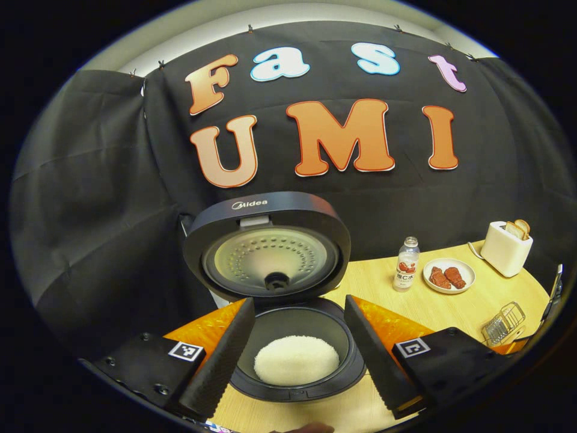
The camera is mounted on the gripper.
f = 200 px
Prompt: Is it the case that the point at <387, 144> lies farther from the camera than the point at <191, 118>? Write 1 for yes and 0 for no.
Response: 0

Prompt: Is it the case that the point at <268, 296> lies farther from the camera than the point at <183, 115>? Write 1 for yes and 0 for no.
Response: 0

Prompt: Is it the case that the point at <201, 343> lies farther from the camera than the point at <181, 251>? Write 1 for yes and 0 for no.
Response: 0

